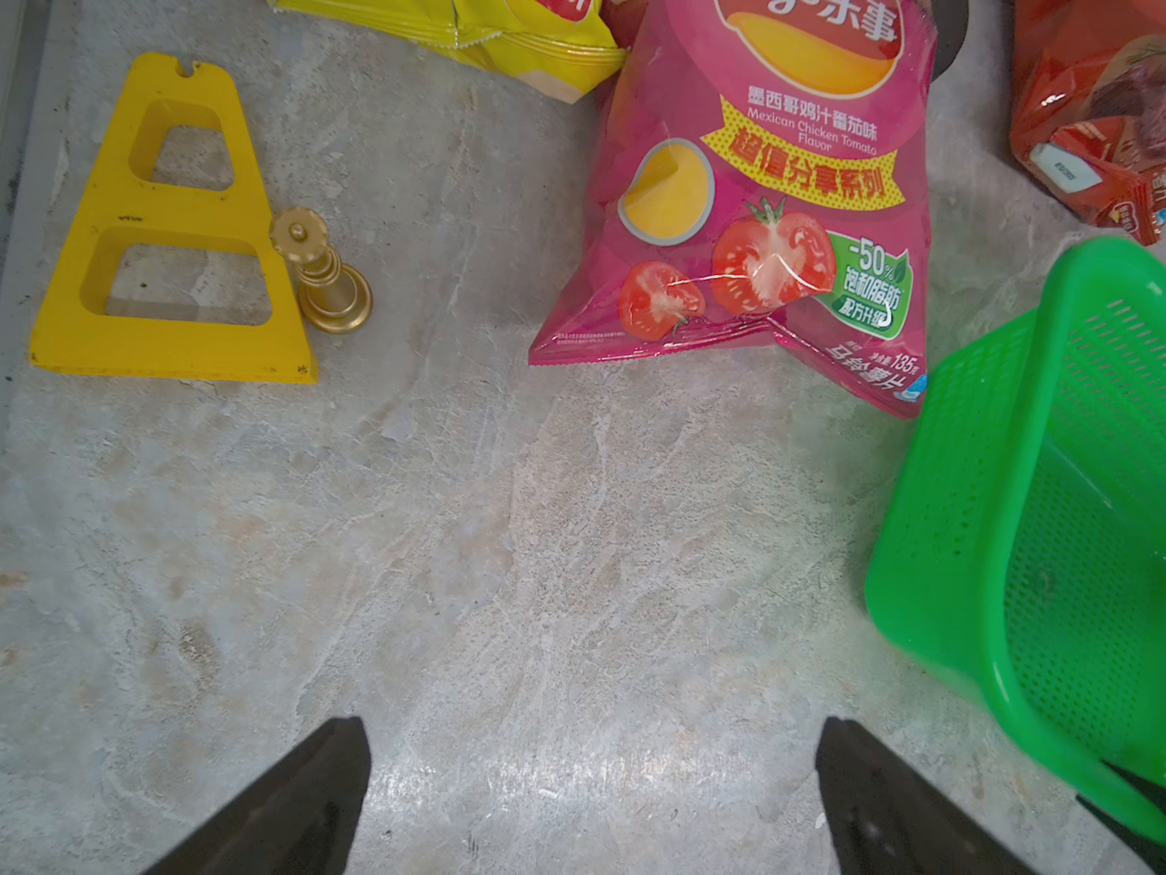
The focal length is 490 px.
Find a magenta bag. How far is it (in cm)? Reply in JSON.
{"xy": [756, 198], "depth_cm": 20.0}
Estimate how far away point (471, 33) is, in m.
0.218
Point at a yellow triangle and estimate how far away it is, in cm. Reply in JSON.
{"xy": [130, 208], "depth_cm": 19.9}
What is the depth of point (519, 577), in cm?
25.0
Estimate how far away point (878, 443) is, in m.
0.325
